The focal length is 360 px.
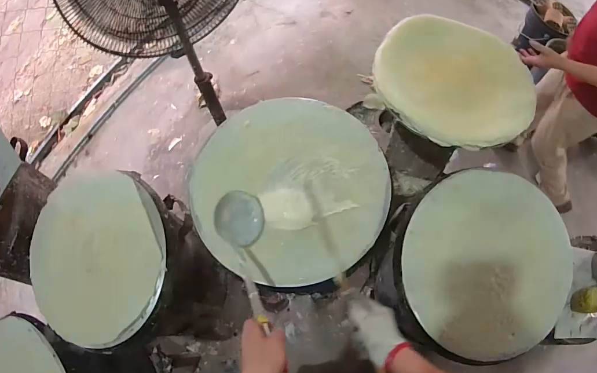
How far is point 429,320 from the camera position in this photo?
0.584 m

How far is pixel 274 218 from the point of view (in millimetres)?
651

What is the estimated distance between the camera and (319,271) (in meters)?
0.617

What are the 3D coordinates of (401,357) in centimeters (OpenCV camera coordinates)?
(14.9, 26.0, 47.6)

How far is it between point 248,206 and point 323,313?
0.839 metres

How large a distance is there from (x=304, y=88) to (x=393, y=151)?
94.6cm

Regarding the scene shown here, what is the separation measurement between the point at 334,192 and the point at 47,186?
33.18 inches

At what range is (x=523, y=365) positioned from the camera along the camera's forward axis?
49.76 inches

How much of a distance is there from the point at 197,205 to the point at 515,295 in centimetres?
64.7

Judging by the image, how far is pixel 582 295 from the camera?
2.554 ft

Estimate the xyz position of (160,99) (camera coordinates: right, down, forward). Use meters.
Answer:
(-0.766, -0.466, 1.816)

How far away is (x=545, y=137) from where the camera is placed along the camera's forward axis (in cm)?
105.5

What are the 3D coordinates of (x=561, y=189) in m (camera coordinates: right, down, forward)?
(1.102, 0.027, 1.199)

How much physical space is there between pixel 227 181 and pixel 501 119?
0.586 m

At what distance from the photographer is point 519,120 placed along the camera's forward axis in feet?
2.150

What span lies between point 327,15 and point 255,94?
677 millimetres

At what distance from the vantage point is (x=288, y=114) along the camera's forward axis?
754 mm

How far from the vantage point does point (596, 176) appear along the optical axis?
152.8cm
